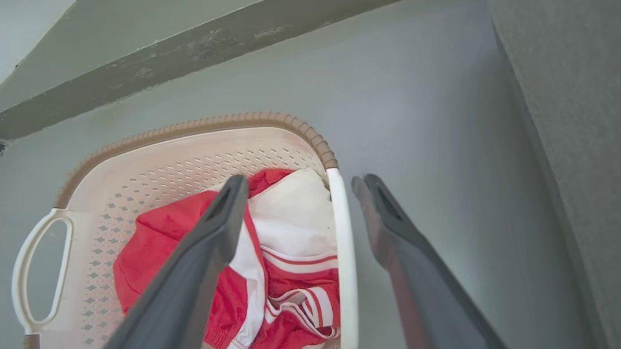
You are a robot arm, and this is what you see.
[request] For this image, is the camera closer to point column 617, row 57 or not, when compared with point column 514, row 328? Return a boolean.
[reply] true
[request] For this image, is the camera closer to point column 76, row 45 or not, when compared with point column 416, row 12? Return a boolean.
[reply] false
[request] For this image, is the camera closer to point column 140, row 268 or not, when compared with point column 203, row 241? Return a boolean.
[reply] false
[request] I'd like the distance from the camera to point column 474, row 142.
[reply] approx. 311 millimetres
